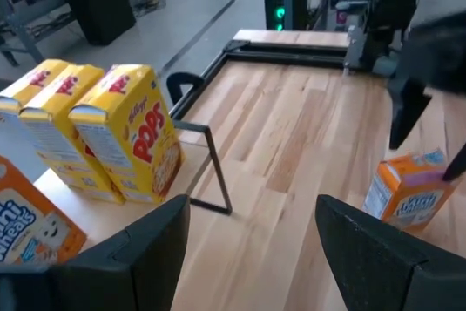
If this photo were mirrored side-to-side, on which side of centre would the yellow box at (65,152) be: left or right?
A: right
B: left
A
To keep a napkin apart from the orange box at (409,192), which side of the photo, right or left, should it be placed on?
A: left
B: right
A
Would the yellow box at (65,152) get closer to the centre if the camera's view shifted right?
A: no
B: yes
A
If you pull the orange box at (409,192) toward the centre of the photo, on which side of it are you, right or left?
A: left
B: right
A
